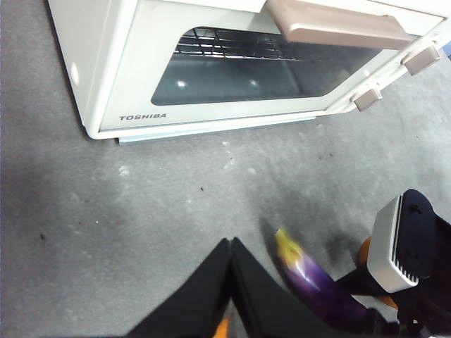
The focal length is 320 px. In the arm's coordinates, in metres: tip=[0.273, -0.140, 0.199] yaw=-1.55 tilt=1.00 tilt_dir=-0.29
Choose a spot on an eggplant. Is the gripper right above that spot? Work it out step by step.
Eggplant: pixel (313, 278)
Where the gripper would land: (137, 314)
Offset right in the picture ≈ 0.159 m
Offset up in the picture ≈ 0.038 m
Picture right, in the arm's axes = (cos(yaw), sin(yaw)) = (cos(-1.55), sin(-1.55)) = (0.021, -1.000)
Picture up, in the arm's axes = (-sin(yaw), cos(yaw)) = (1.000, 0.021)
Move = offset right * picture right + offset up * picture up = 0.159 * (0.021, -1.000) + 0.038 * (1.000, 0.021) = (0.041, -0.158) m
Target = tip + move = (0.273, -0.140) + (0.041, -0.158) = (0.314, -0.298) m
Length of the move = sqrt(0.041^2 + (-0.158)^2) = 0.163 m
Lined up (within 0.02 m)? 0.163 >= 0.02, so no
